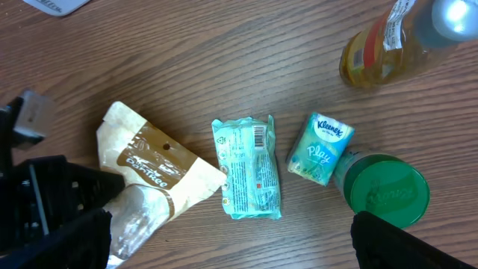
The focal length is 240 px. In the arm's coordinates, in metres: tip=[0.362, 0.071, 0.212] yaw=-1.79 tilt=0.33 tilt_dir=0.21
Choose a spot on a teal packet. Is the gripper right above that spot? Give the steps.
Teal packet: at (244, 135)
Where the gripper would land: (260, 142)
Offset right in the image ≈ -0.020 m
Offset up in the image ≈ 0.007 m
Image right, in the arm's axes = (cos(yaw), sin(yaw)) = (cos(-1.79), sin(-1.79)) = (-0.217, -0.976)
Image up, in the arm's axes = (-sin(yaw), cos(yaw)) = (0.976, -0.217)
Move = offset right × image right + offset up × image up = -0.020 × (-0.217, -0.976) + 0.007 × (0.976, -0.217) = (0.011, 0.018) m
New position = tip + move = (0.362, 0.071) + (0.011, 0.018) = (0.373, 0.089) m
Length of the move = √(0.011² + 0.018²) = 0.021 m
Lined up (within 0.02 m)? 0.021 ≥ 0.02, so no
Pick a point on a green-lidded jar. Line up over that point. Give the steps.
Green-lidded jar: at (382, 186)
Where the gripper would land: (260, 142)
Offset right in the image ≈ 0.112 m
Offset up in the image ≈ -0.026 m
Image right, in the arm's axes = (cos(yaw), sin(yaw)) = (cos(-1.79), sin(-1.79)) = (-0.217, -0.976)
Image up, in the arm's axes = (-sin(yaw), cos(yaw)) = (0.976, -0.217)
Move = offset right × image right + offset up × image up = 0.112 × (-0.217, -0.976) + (-0.026) × (0.976, -0.217) = (-0.050, -0.104) m
New position = tip + move = (0.362, 0.071) + (-0.050, -0.104) = (0.312, -0.033) m
Length of the move = √((-0.050)² + (-0.104)²) = 0.115 m
Lined up before moving (within 0.02 m)? 0.115 ≥ 0.02, so no
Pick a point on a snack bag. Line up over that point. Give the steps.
Snack bag: at (172, 179)
Where the gripper would land: (260, 142)
Offset right in the image ≈ -0.104 m
Offset up in the image ≈ -0.047 m
Image right, in the arm's axes = (cos(yaw), sin(yaw)) = (cos(-1.79), sin(-1.79)) = (-0.217, -0.976)
Image up, in the arm's axes = (-sin(yaw), cos(yaw)) = (0.976, -0.217)
Move = offset right × image right + offset up × image up = -0.104 × (-0.217, -0.976) + (-0.047) × (0.976, -0.217) = (-0.023, 0.112) m
New position = tip + move = (0.362, 0.071) + (-0.023, 0.112) = (0.339, 0.183) m
Length of the move = √((-0.023)² + 0.112²) = 0.114 m
Lined up before moving (within 0.02 m)? 0.114 ≥ 0.02, so no
